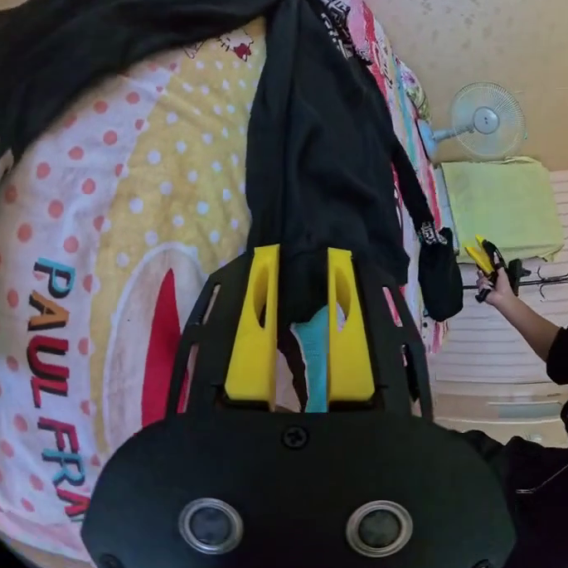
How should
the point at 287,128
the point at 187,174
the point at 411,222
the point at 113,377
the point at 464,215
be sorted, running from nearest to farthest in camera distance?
the point at 113,377 → the point at 187,174 → the point at 287,128 → the point at 411,222 → the point at 464,215

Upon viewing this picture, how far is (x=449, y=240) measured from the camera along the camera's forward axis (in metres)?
0.70

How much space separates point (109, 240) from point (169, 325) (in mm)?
68

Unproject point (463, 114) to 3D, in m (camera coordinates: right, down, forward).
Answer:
(1.043, -0.971, 0.875)

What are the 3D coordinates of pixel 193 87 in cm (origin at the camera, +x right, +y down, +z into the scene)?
(-8.4, -16.5, 14.9)

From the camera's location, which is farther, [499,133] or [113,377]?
[499,133]

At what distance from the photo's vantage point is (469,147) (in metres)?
0.95

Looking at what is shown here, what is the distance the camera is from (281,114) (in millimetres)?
205

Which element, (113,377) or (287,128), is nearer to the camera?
(113,377)

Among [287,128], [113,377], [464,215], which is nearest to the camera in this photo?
[113,377]

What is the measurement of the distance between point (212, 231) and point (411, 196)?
63.7cm

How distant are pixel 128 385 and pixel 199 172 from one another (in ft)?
0.54

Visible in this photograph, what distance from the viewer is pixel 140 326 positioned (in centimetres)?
13.8

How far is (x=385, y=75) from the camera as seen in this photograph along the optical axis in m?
0.68

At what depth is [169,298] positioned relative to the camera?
15.5cm

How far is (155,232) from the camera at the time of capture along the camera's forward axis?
147 mm

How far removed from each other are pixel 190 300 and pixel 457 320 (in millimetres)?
3031

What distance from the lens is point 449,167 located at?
1.92 m

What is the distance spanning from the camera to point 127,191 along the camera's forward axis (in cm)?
13.0

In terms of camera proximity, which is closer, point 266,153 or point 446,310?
point 266,153

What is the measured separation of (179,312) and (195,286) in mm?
23

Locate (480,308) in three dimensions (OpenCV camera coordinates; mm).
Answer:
(2231, 356, 2100)

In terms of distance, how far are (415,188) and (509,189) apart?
2.21 meters
